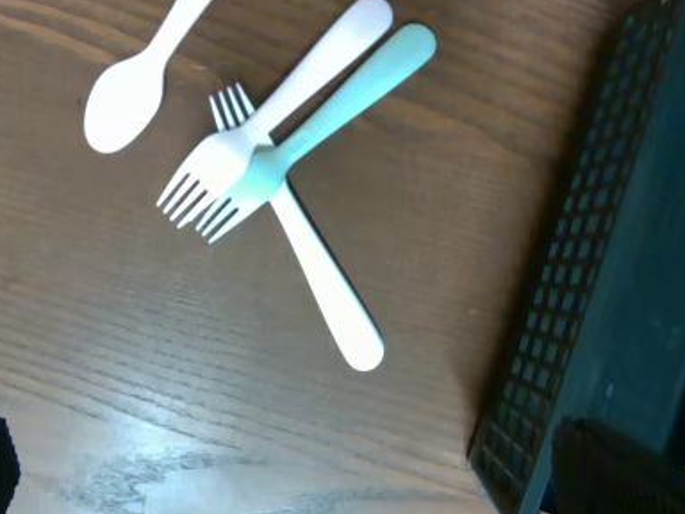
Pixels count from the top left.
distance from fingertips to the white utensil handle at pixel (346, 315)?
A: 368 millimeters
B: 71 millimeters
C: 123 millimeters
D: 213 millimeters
D
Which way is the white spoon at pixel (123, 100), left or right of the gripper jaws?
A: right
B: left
B
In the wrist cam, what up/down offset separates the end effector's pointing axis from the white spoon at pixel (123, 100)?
8 millimeters up
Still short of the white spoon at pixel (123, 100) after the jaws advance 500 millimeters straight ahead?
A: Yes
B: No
B
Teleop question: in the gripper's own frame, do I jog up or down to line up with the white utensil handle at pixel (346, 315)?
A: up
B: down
B
